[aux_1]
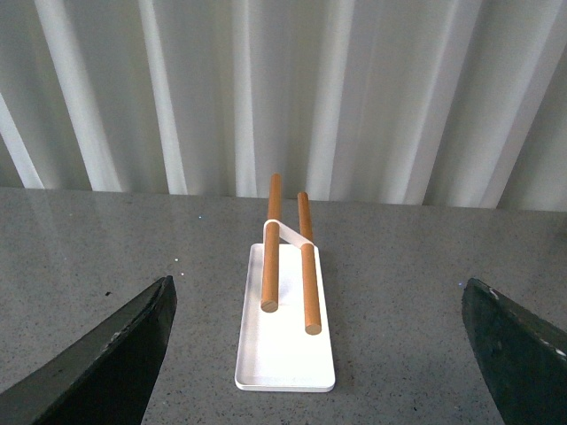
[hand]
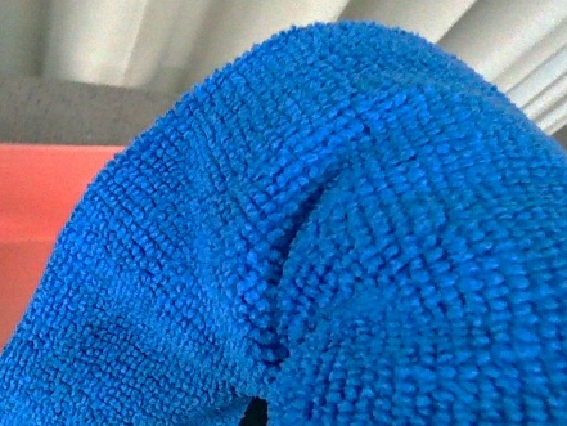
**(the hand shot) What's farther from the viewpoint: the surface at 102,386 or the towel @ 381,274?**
surface at 102,386

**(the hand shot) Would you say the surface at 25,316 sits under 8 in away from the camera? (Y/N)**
Y

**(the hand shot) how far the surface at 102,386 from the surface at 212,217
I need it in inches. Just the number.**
2

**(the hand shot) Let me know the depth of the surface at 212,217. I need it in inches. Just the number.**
3

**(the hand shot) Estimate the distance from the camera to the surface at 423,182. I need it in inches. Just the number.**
3

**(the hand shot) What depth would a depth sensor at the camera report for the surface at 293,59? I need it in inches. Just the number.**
3

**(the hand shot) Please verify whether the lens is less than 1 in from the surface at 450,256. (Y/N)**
N

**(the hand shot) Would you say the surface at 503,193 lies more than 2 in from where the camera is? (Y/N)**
Y

